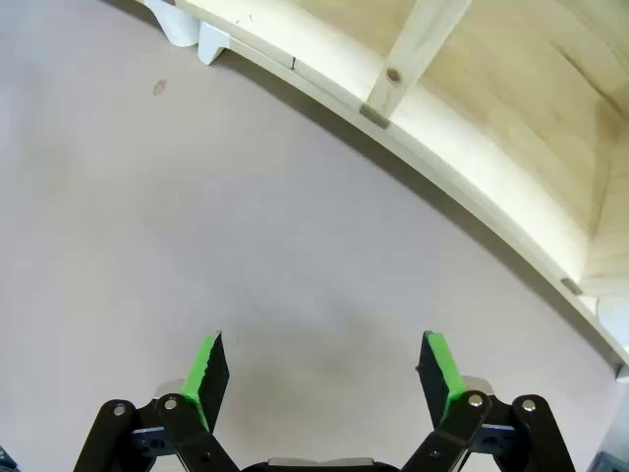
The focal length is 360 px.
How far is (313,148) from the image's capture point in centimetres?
27.1

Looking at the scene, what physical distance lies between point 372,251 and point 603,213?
0.643ft

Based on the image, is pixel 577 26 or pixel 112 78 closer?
pixel 577 26

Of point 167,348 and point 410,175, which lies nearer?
point 167,348

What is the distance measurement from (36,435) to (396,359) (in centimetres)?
31.5

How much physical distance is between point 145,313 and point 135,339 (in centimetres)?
2.2

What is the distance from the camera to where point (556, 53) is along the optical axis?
0.760 feet

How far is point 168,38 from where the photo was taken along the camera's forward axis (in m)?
0.271

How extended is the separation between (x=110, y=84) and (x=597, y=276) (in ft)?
1.384

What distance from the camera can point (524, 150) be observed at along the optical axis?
218mm

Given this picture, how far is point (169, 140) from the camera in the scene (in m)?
0.258

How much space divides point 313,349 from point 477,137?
0.613 feet

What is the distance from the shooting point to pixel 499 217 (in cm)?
21.8

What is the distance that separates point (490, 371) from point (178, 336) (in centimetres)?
25.1

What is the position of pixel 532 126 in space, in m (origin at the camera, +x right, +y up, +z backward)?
(0.163, 0.089, -0.223)

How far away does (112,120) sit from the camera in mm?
254

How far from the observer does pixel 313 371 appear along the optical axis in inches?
9.71

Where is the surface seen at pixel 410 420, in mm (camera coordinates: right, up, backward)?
(75, -137, -249)

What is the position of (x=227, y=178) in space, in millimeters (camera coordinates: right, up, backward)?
(-66, 50, -260)

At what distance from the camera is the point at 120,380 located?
22.6 centimetres

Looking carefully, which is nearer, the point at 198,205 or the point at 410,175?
the point at 198,205
